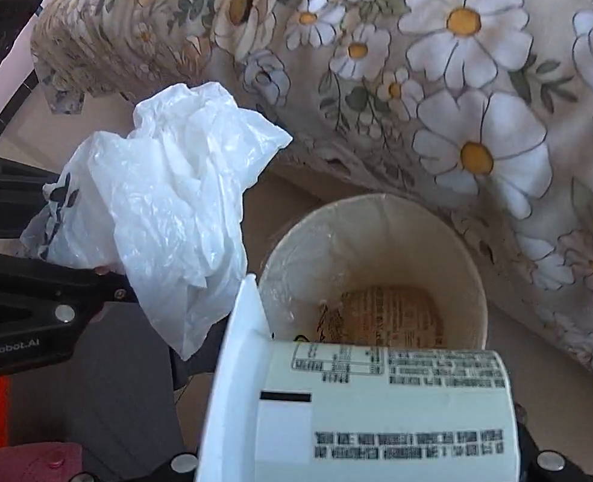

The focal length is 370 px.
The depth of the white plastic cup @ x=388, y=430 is 6.8 centimeters.
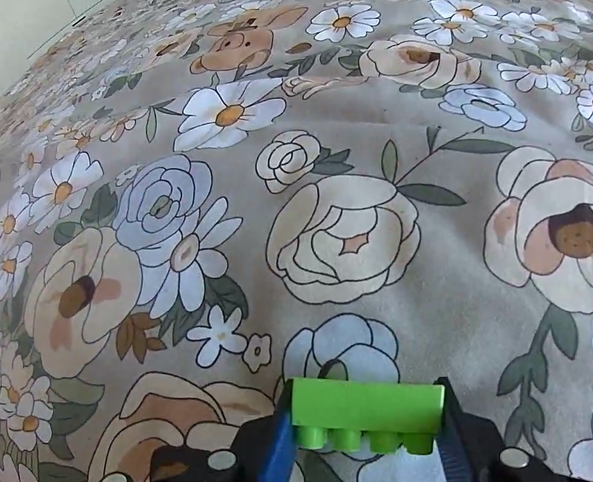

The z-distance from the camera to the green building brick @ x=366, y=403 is 9.3 centimeters.
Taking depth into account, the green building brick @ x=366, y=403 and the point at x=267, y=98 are 20.0 centimeters apart.
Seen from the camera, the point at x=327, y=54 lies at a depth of 25.5 centimeters.
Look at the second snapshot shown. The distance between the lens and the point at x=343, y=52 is 25.1 centimeters.
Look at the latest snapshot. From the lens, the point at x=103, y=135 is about 26.8 centimeters away.
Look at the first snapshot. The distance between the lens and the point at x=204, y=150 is 11.0 centimeters.
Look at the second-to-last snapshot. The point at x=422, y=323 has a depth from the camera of 58.4 centimeters.
